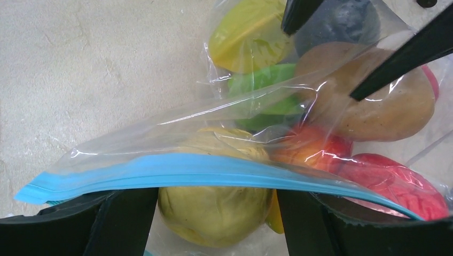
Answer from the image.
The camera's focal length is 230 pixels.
(1) Which way, right or left, should you tell someone standing in front of the camera and facing it to turn so the brown potato at <384, 118> is straight ahead? Format: JSON
Solution: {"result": "left"}
(2) Would moving the brown potato at <384, 118> a bit to the left, as the camera sees it, bring it sideways closer to the yellow fruit at <249, 44>? Format: JSON
Solution: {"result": "yes"}
(3) If you cropped rows off the bottom of the photo one at a time, which of the brown potato at <384, 118> or the yellow fruit at <249, 44> would disappear first? Format: JSON
Solution: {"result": "the brown potato"}
